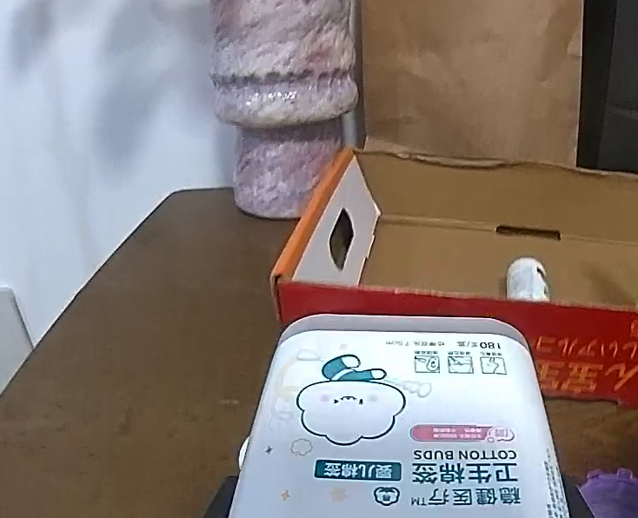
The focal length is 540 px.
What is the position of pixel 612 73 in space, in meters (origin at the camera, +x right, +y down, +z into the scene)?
(0.234, -0.165, 0.380)

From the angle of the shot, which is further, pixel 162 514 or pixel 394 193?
pixel 394 193

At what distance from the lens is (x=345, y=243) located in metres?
0.373

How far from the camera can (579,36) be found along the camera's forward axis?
416 mm

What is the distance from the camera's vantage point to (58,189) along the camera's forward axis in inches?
25.59

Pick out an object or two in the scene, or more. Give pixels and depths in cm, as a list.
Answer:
- wooden table (122, 357): 33.3 cm
- purple notched lid (630, 509): 18.4 cm

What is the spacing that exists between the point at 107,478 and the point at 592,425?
260 millimetres

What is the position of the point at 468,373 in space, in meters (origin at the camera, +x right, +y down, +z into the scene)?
(0.030, 0.023, 0.102)

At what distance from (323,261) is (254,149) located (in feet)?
0.621

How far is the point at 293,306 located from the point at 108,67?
17.91 inches

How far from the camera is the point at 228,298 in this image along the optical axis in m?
0.385

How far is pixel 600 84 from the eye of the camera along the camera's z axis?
1.317 ft

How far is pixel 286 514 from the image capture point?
8.0 cm

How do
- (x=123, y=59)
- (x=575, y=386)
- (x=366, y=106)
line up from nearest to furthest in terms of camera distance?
(x=575, y=386), (x=366, y=106), (x=123, y=59)

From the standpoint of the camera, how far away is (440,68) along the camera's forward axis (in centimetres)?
45.5

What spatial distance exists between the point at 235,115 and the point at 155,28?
0.201m

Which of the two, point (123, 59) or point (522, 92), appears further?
point (123, 59)

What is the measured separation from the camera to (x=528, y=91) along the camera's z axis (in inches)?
17.23
